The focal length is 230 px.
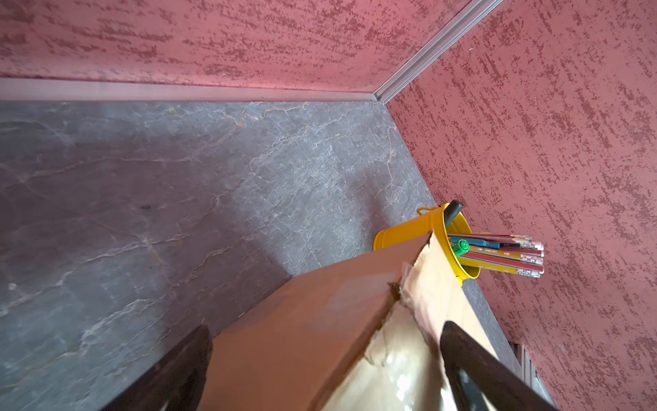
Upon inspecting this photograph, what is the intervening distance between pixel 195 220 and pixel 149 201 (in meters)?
0.038

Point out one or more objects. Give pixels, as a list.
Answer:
- box [349, 295]

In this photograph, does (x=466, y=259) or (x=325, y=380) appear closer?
(x=325, y=380)

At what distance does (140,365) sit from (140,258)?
2.76 inches

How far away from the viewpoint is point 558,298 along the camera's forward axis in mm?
536

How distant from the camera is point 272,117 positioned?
325mm

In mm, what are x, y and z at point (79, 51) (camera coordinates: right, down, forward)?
(-204, -118, 191)

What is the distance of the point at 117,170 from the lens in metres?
0.191

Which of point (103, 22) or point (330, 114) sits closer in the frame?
point (103, 22)

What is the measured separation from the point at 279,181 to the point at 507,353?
2.153 ft

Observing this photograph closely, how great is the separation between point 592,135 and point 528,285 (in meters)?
0.334

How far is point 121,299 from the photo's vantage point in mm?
167

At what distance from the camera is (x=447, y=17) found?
46.7 cm

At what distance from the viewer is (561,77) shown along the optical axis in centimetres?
43.6

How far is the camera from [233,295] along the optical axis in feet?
0.703

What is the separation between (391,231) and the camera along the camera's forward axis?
1.181ft

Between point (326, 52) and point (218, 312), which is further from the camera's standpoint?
point (326, 52)

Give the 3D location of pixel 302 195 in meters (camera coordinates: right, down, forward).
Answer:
(-0.031, -0.011, 0.311)
